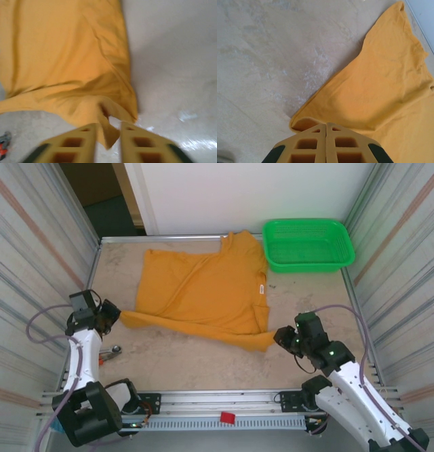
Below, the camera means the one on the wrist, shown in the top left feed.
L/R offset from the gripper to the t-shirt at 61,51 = left by 0.104 m
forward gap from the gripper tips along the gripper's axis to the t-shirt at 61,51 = 0.215 m
